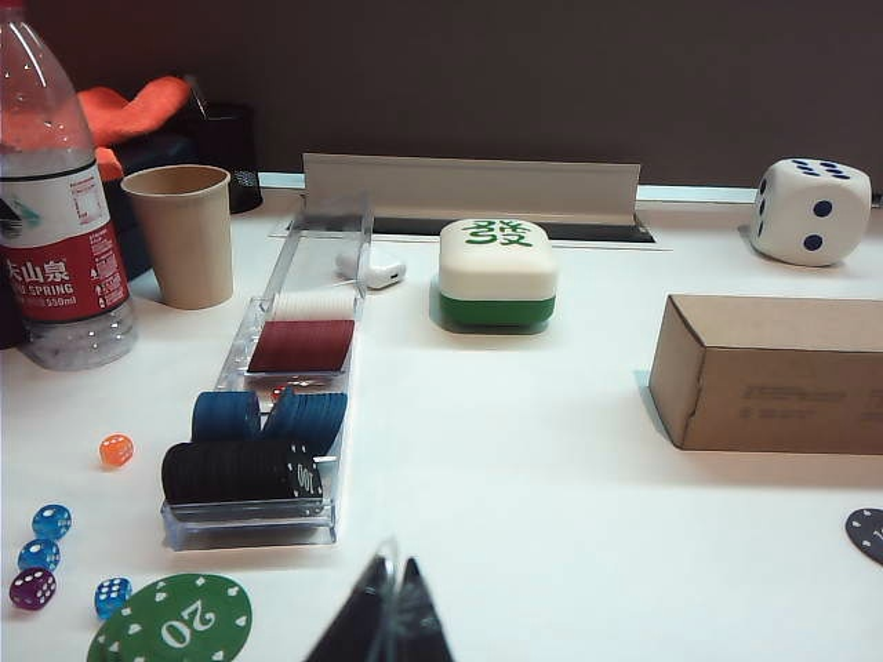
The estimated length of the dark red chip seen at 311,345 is 5.5 cm.
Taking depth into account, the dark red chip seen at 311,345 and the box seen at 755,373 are 25.1 cm apart.
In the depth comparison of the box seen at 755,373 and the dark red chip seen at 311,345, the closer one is the box.
